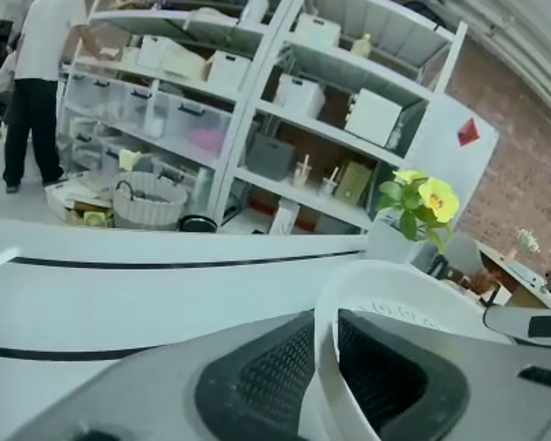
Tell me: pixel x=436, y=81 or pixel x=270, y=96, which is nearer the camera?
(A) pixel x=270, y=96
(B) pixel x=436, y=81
B
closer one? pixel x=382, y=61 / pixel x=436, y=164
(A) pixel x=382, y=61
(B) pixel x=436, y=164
B
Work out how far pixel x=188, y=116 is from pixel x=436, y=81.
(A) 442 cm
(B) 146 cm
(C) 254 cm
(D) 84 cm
B
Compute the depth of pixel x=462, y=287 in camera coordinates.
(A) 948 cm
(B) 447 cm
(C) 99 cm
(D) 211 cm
C
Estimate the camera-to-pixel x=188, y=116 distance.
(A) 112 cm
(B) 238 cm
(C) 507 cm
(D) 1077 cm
A
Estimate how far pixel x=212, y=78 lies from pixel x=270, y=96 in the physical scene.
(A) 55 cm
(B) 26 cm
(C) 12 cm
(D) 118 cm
A
